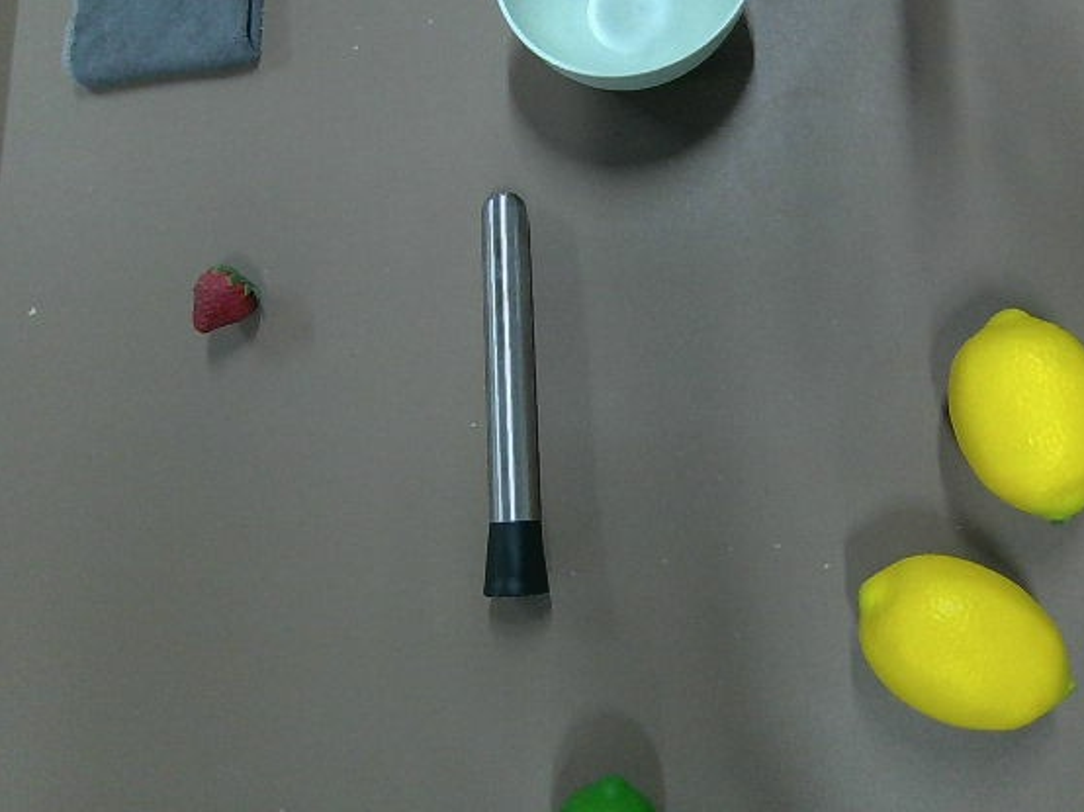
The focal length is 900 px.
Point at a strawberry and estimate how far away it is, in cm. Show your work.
Pixel: (225, 298)
Opposite edges: (195, 305), (252, 285)
Apparent size = √((252 - 195)² + (305 - 285)²) = 60 px
Actual size ≈ 3.1 cm
Depth = focal length × actual size / apparent size = 900 × 3.1 / 60 = 46.5 cm
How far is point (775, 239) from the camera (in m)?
0.466
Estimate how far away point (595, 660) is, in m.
0.444
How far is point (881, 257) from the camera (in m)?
0.456
